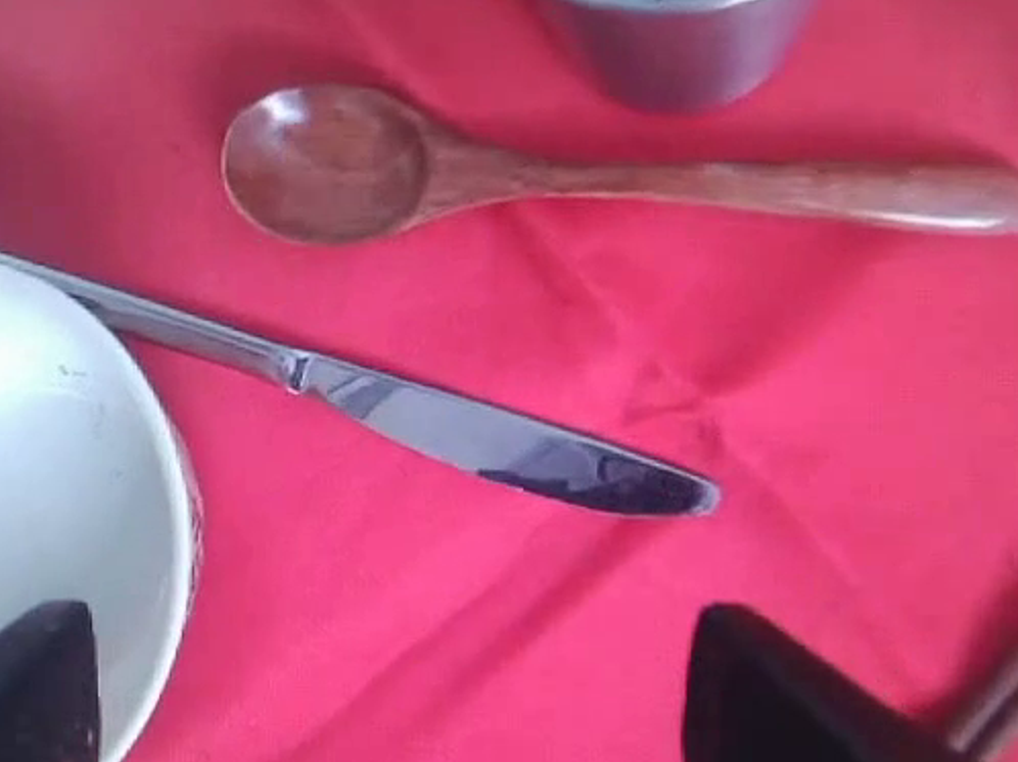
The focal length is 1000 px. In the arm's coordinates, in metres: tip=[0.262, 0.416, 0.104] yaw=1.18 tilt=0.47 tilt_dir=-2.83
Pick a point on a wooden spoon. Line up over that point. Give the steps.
Wooden spoon: pixel (332, 164)
Spot straight below the gripper: (534, 533)
Gap right in the picture ≈ -0.052 m
Gap up in the picture ≈ 0.088 m
Picture right, in the arm's axes = (cos(yaw), sin(yaw)) = (cos(1.18), sin(1.18)) = (0.381, 0.925)
Picture up, in the arm's axes = (-sin(yaw), cos(yaw)) = (-0.925, 0.381)
Move = gap right × picture right + gap up × picture up = -0.052 × (0.381, 0.925) + 0.088 × (-0.925, 0.381) = (-0.101, -0.015) m
Target = tip + move = (0.262, 0.416) + (-0.101, -0.015) = (0.161, 0.401) m
Distance to move = √((-0.101)² + (-0.015)²) = 0.102 m
Lined up already (within 0.02 m)? 0.102 ≥ 0.02, so no
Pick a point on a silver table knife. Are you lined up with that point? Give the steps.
Silver table knife: pixel (495, 444)
Spot straight below the gripper: (534, 533)
Gap right in the picture ≈ -0.009 m
Gap up in the picture ≈ 0.020 m
Picture right, in the arm's axes = (cos(yaw), sin(yaw)) = (cos(1.18), sin(1.18)) = (0.381, 0.925)
Picture up, in the arm's axes = (-sin(yaw), cos(yaw)) = (-0.925, 0.381)
Move = gap right × picture right + gap up × picture up = -0.009 × (0.381, 0.925) + 0.020 × (-0.925, 0.381) = (-0.022, -0.001) m
Target = tip + move = (0.262, 0.416) + (-0.022, -0.001) = (0.240, 0.415) m
Distance to move = √((-0.022)² + (-0.001)²) = 0.022 m
Lined up (within 0.02 m)? 0.022 ≥ 0.02, so no
